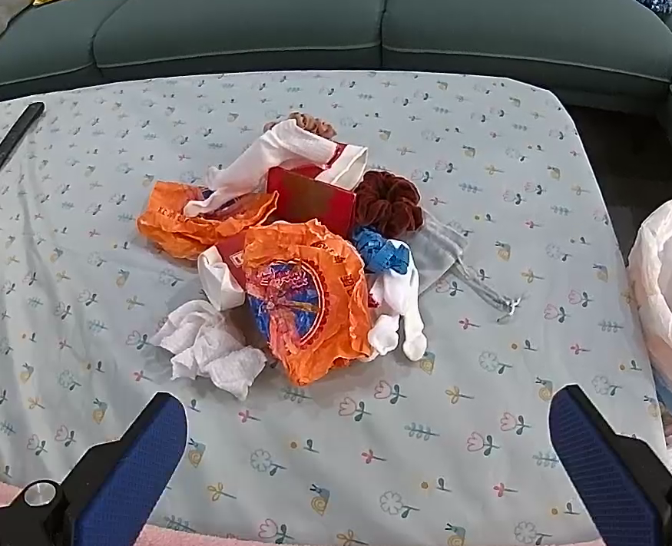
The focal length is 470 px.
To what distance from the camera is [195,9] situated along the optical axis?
954mm

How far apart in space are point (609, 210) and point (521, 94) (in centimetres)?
63.2

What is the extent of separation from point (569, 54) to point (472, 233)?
70.7 cm

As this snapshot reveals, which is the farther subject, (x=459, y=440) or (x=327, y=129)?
(x=327, y=129)

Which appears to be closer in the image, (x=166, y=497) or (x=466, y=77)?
(x=166, y=497)

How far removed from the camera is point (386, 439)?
335 mm

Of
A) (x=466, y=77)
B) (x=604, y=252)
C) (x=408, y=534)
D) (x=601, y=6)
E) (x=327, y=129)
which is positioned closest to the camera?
(x=408, y=534)

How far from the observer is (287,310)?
363 mm

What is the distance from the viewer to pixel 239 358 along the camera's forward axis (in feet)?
1.174

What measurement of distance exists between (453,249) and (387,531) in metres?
0.245

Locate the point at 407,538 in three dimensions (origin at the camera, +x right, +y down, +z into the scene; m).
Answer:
(0.047, 0.185, 0.290)

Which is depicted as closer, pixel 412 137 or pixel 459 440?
pixel 459 440

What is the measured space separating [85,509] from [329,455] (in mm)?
279

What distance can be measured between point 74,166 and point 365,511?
53.9cm

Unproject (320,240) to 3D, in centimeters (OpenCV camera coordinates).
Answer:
(-1.2, -2.5, 36.3)

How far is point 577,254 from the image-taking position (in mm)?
418

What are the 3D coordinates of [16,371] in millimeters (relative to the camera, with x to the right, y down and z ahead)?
(-314, 98, 381)

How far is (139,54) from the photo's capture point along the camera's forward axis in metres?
0.980

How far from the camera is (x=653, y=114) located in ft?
3.118

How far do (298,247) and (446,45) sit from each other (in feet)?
2.450

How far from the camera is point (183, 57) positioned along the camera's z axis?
972 mm

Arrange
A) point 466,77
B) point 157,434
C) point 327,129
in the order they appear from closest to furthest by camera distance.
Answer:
point 157,434 → point 327,129 → point 466,77

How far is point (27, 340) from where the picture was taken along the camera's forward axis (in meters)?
0.401
